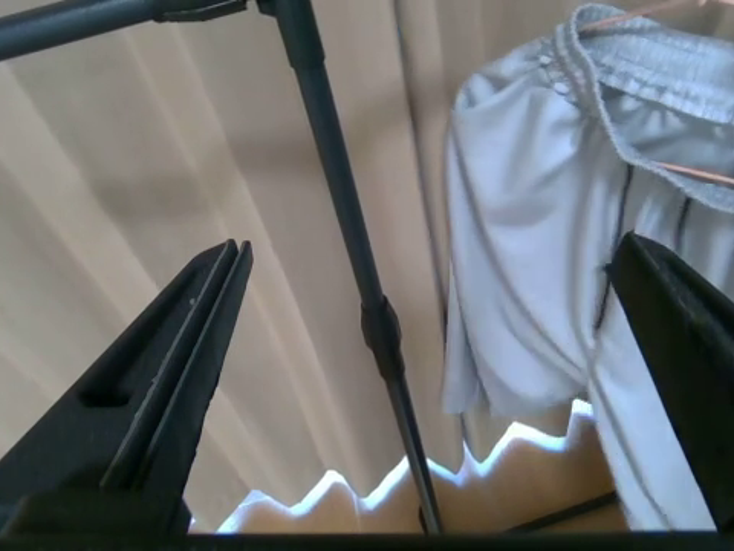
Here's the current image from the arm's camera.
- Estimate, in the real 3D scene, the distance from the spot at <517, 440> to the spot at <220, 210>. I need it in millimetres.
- 866 millimetres
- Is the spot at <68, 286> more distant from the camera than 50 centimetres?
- yes
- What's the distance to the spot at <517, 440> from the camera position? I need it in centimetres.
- 110.0 centimetres
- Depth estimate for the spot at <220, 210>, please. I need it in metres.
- 0.555 metres
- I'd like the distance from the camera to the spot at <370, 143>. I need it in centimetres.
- 52.5 centimetres
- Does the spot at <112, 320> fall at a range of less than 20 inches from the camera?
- no
